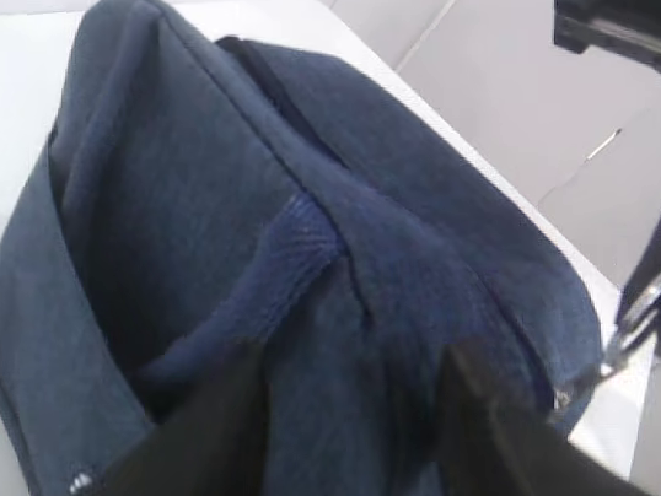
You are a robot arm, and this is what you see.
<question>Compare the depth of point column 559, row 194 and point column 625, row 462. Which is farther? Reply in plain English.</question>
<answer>I'd go with point column 559, row 194.</answer>
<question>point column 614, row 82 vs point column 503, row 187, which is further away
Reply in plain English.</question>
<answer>I think point column 614, row 82.</answer>
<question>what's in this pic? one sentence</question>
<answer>A crumpled dark blue piece of fabric, likely a garment, lies on a white surface with blurry dark gripper parts in front of it.</answer>
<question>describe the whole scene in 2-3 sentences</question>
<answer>A dark navy garment with visible seams and a ribbed section is bunched up on a white surface. Blurry dark gripper fingers show at the bottom, and a dark part with a shiny metallic piece is at the right edge. The background past the surface is plain light grey.</answer>
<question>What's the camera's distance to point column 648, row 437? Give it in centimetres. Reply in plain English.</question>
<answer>Roughly 127.5 cm.</answer>
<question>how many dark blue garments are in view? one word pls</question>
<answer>One</answer>
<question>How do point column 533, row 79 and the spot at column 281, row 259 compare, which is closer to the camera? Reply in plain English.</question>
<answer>The spot at column 281, row 259 is closest.</answer>
